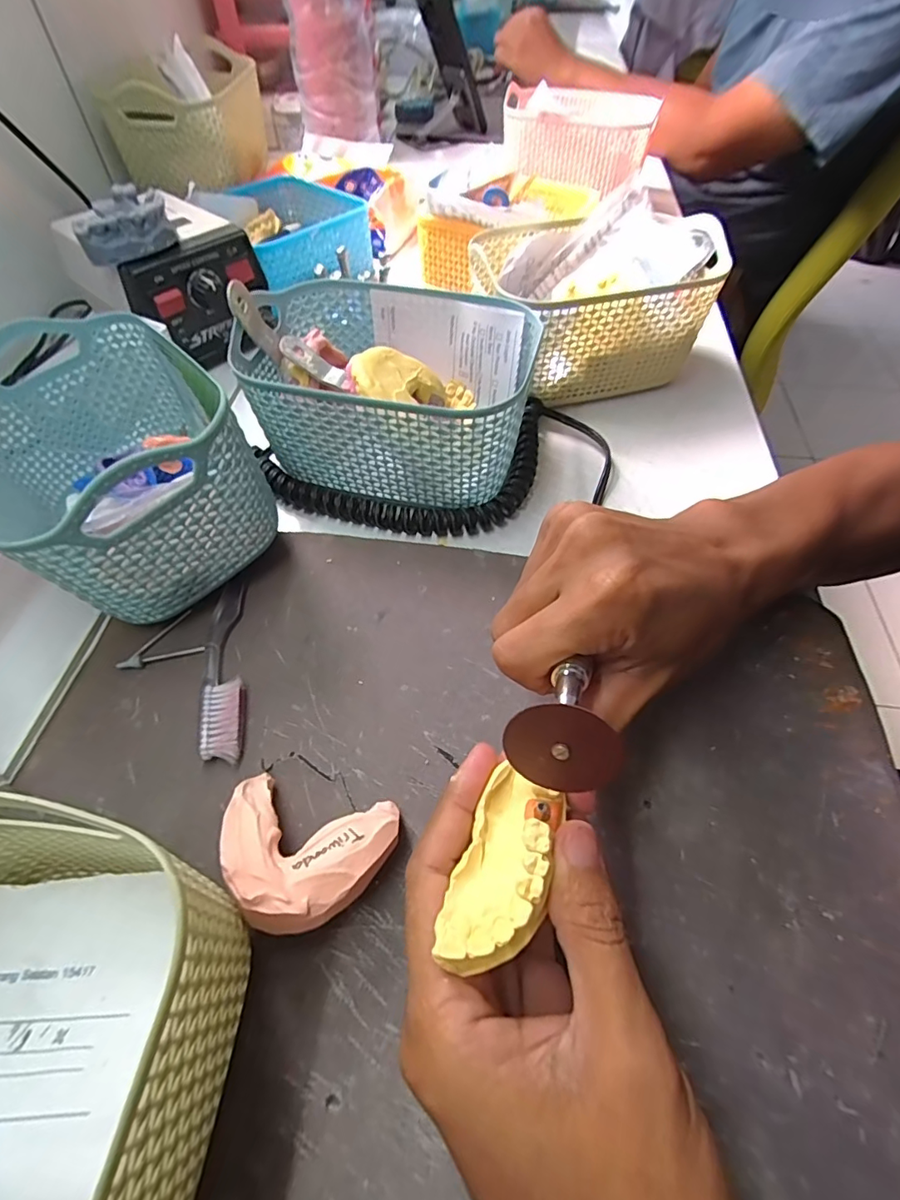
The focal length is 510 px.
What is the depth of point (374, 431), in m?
0.283
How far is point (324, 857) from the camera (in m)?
0.181
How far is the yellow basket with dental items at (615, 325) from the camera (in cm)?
39.2
